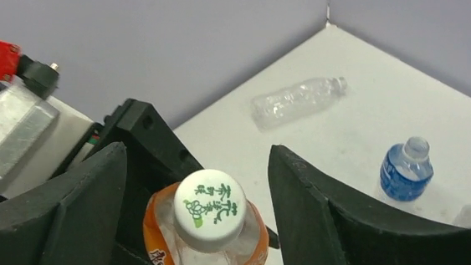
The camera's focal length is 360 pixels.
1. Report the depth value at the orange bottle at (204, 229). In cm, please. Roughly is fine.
14 centimetres
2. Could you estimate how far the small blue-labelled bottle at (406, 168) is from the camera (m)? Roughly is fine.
0.49 metres
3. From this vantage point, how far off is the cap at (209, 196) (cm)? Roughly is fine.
14 centimetres
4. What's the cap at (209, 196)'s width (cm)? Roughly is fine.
3 centimetres
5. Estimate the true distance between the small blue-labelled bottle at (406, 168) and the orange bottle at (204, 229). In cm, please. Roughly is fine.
45 centimetres
